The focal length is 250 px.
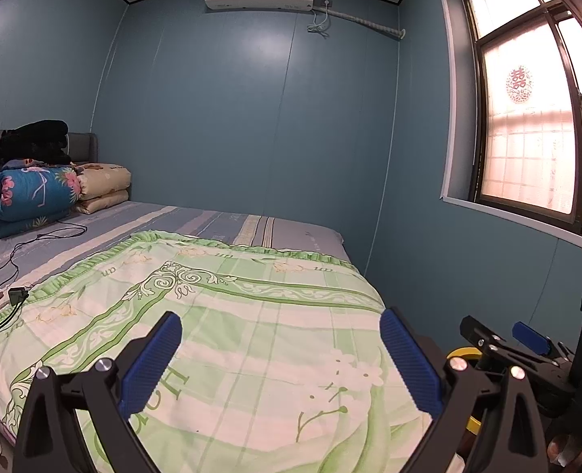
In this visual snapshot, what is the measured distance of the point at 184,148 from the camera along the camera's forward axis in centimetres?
174.0

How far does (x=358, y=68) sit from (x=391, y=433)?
6.830ft

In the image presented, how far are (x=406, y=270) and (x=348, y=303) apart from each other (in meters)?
0.787

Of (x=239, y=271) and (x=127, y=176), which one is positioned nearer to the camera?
(x=239, y=271)

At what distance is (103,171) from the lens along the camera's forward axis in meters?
1.383

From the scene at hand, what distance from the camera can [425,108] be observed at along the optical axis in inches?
45.22

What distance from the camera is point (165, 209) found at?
5.476 ft

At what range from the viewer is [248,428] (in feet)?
0.854

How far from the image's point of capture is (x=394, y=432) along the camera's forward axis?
0.255 meters

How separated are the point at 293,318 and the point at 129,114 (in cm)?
219.9

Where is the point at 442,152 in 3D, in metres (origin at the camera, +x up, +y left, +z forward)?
(0.412, -0.741, 1.000)

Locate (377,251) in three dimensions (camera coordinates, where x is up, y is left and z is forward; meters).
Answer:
(-0.110, -0.641, 1.753)

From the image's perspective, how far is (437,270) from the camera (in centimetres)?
95.4

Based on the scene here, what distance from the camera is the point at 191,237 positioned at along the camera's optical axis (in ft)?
3.644

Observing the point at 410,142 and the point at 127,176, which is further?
the point at 127,176

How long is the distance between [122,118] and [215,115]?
3.061 feet

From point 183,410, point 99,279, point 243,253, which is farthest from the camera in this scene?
point 243,253

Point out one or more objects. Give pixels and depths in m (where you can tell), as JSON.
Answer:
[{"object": "bed", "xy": [300, 230]}, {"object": "green quilt", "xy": [248, 331], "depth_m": 0.498}]
